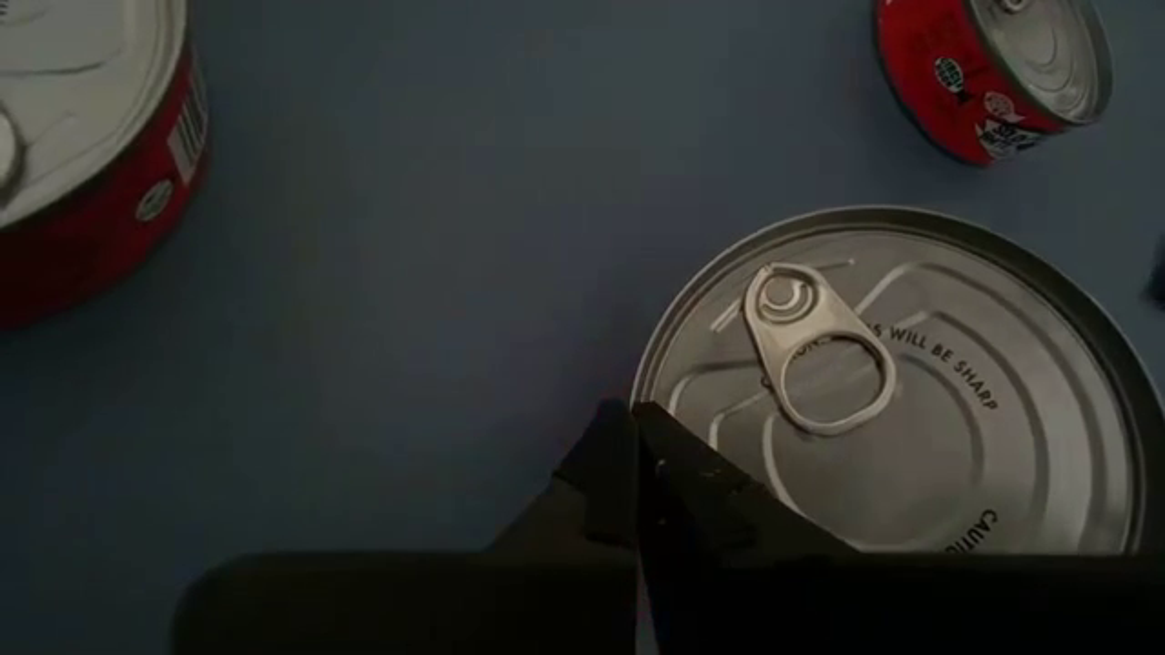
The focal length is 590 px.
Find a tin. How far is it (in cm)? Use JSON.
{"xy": [996, 64], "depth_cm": 18.1}
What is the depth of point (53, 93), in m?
0.078
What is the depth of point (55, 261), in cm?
8.4
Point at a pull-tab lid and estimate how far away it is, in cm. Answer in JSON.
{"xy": [1045, 33], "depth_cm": 19.9}
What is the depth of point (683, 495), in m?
0.071
